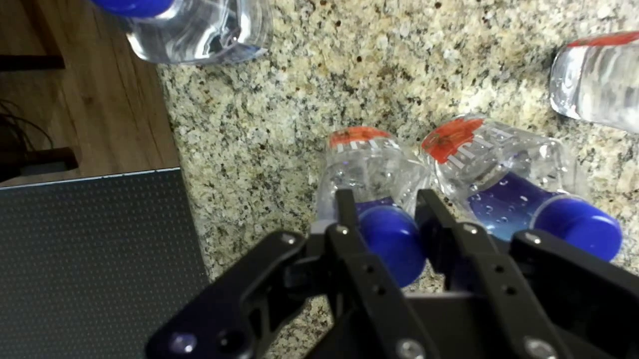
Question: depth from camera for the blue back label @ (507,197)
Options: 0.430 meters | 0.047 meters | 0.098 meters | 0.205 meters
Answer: 0.205 meters

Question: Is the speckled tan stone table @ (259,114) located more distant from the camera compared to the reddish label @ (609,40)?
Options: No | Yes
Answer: Yes

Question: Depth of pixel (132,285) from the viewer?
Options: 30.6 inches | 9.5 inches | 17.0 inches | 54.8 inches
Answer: 54.8 inches

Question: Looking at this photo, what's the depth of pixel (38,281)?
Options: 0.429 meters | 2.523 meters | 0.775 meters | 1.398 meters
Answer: 1.398 meters

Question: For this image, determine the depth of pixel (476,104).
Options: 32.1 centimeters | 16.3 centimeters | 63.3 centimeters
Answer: 32.1 centimeters

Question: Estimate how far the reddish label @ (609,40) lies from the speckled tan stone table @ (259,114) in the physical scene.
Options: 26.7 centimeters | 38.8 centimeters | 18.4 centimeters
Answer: 26.7 centimeters

